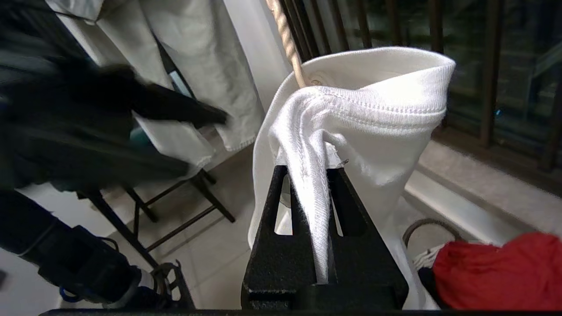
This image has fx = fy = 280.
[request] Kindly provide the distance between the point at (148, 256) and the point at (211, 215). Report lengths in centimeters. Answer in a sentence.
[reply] The actual distance between the point at (148, 256) and the point at (211, 215) is close to 35.0 cm.
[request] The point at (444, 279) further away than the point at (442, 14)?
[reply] no
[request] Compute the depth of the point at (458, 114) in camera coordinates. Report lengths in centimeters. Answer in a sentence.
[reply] The depth at the point at (458, 114) is 76.4 cm.
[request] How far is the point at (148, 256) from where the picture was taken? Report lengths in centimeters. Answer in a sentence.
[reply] From where the picture was taken, the point at (148, 256) is about 126.7 cm away.
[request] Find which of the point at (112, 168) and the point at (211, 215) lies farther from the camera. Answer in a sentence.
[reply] Between the point at (112, 168) and the point at (211, 215), the one lying at greater depth is the point at (211, 215).
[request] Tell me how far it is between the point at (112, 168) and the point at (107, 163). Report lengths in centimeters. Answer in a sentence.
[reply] The distance of the point at (112, 168) from the point at (107, 163) is about 0.3 cm.
